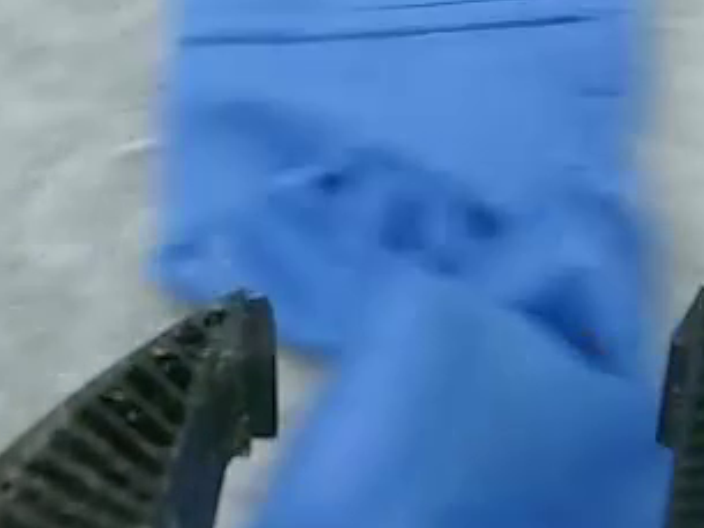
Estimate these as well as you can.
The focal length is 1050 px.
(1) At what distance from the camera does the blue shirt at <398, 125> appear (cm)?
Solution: 21.0 centimetres
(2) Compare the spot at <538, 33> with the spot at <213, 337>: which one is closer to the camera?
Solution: The spot at <213, 337>
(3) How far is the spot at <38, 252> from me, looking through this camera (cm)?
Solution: 21.8 centimetres
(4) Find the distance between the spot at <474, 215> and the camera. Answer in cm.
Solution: 21.2 centimetres
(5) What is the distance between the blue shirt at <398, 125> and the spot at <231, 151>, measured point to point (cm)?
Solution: 3.4 centimetres
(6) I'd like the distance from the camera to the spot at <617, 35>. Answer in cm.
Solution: 21.4 centimetres
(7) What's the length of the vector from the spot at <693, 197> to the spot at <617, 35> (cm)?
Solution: 3.7 centimetres
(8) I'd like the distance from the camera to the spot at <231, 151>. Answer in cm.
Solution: 21.2 centimetres
